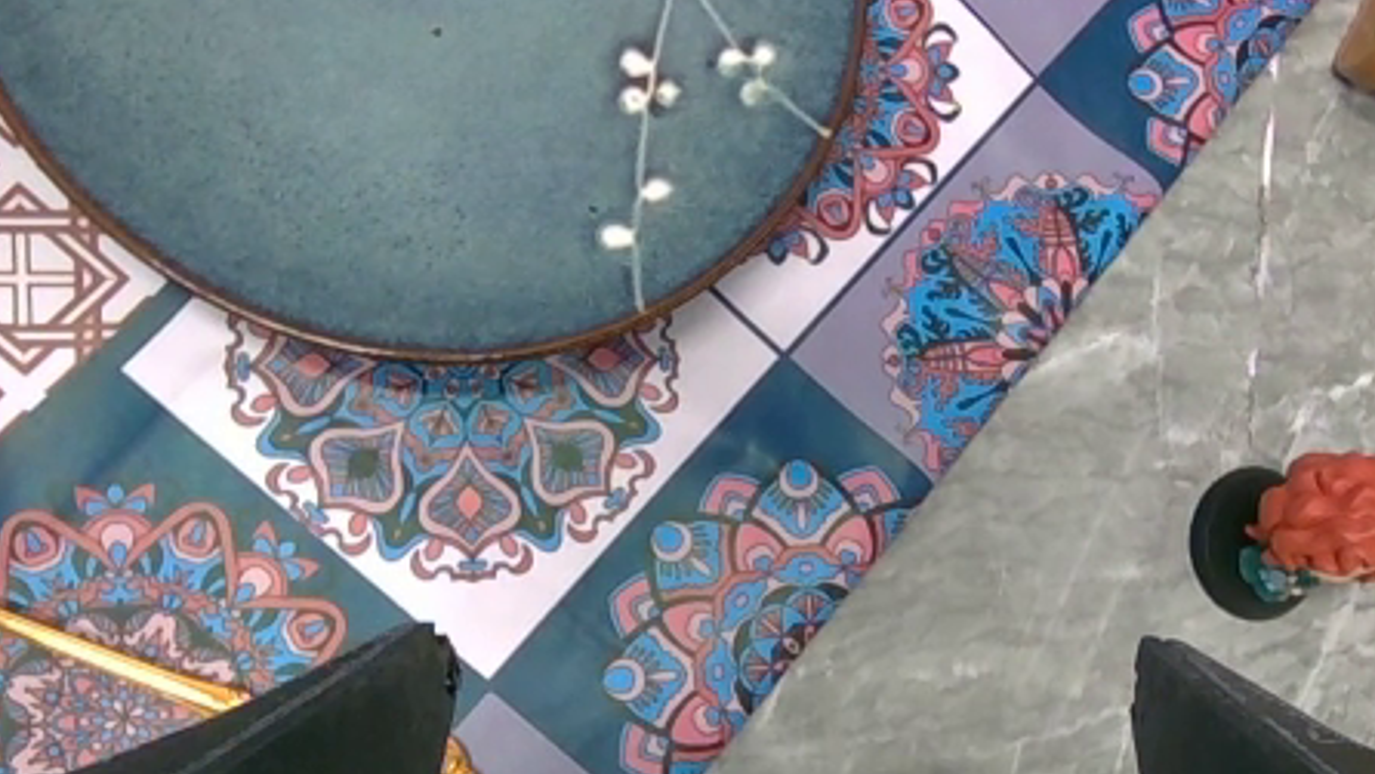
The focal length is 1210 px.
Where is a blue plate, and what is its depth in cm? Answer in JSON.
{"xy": [359, 38], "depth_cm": 29.6}
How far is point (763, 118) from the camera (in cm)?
31.4
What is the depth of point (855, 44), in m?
0.314
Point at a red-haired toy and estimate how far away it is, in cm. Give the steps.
Location: (1330, 522)
Edges: (1292, 463), (1326, 581)
Apparent span = √((1326 − 1292)² + (581 − 463)²) = 123 px
Real span ≈ 3.4 cm
Depth = focal length × real span / apparent span = 1210 × 3.4 / 123 = 33.4 cm
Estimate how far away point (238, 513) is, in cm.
29.1
